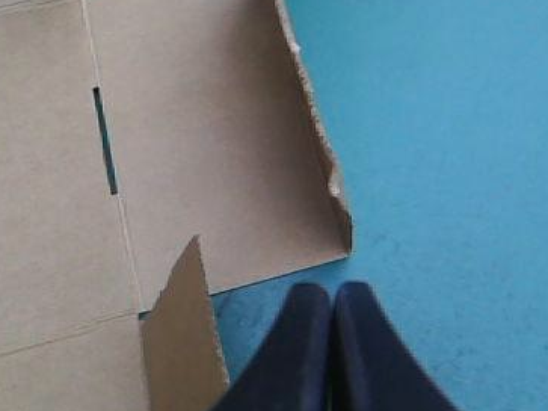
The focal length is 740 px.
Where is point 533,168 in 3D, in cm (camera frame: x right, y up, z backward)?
(13.5, 1.9, -38.3)

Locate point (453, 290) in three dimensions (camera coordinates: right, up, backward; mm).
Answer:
(87, -41, -364)

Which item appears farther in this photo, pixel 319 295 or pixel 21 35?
pixel 21 35

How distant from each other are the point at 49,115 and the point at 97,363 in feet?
0.422

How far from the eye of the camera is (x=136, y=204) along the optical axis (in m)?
0.376

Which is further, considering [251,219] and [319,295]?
[251,219]

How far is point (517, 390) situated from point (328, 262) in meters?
0.105

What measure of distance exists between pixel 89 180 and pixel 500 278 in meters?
0.209

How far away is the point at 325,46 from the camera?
406 millimetres

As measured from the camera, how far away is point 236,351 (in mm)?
357

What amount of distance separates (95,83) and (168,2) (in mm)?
62

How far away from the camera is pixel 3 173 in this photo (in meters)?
0.380

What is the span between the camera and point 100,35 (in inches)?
15.95

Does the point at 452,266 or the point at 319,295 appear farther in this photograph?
the point at 452,266

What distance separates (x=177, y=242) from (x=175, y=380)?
3.08 inches

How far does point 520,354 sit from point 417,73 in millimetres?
154

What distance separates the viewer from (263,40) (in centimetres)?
40.5

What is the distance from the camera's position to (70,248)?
0.369 meters

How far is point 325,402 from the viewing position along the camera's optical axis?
9.7 cm

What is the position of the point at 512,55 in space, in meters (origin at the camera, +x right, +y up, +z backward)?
(0.133, 0.083, -0.403)

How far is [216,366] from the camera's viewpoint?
0.270m
